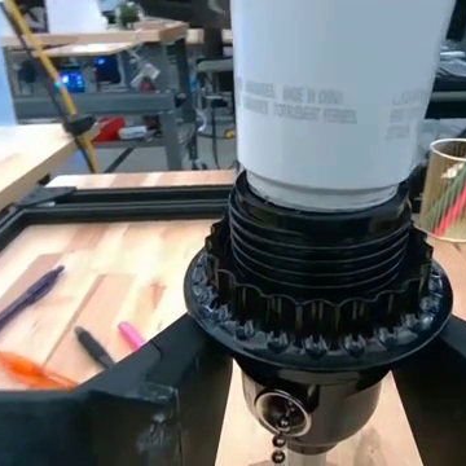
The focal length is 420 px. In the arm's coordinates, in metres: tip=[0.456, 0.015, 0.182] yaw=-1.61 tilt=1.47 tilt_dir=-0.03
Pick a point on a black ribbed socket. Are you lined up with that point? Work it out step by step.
Black ribbed socket: pixel (316, 280)
Spot straight below the gripper: below the image
Offset right in the image ≈ -0.003 m
Offset up in the image ≈ -0.029 m, after correcting for the viewing angle (in raw pixels, the point is above the landing spot)
Image right, in the arm's axes = (cos(yaw), sin(yaw)) = (cos(-1.61), sin(-1.61)) = (-0.039, -0.999)
Image up, in the arm's axes = (-sin(yaw), cos(yaw)) = (0.999, -0.039)
Move = offset right × image right + offset up × image up = -0.003 × (-0.039, -0.999) + (-0.029) × (0.999, -0.039) = (-0.029, 0.004) m
Target = tip + move = (0.456, 0.015) + (-0.029, 0.004) = (0.427, 0.019) m
Distance to move = √((-0.029)² + 0.004²) = 0.029 m
Lined up (within 0.02 m)? 0.029 ≥ 0.02, so no
